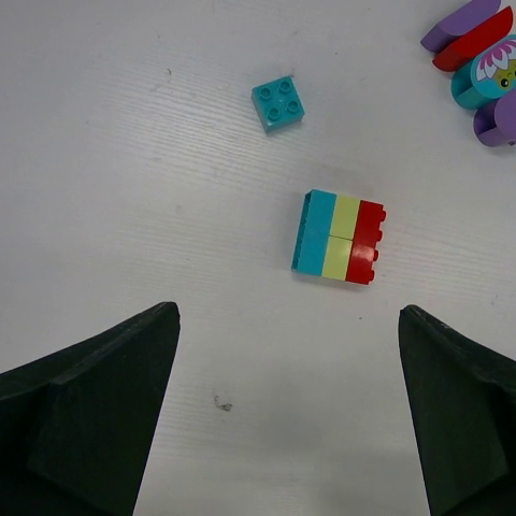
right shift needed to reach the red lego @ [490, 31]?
yes
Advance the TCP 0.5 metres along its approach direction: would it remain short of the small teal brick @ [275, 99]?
no
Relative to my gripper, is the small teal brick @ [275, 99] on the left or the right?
left
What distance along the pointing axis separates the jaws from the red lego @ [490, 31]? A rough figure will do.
0.27 metres
